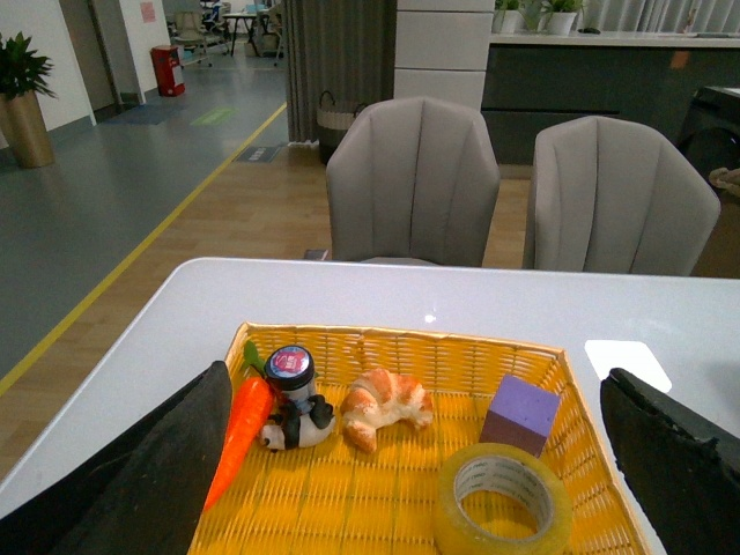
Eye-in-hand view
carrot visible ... yes
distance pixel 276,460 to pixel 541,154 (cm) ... 82.4
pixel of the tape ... 501,503
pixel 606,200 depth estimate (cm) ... 99.3
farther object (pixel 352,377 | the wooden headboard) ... not in this picture
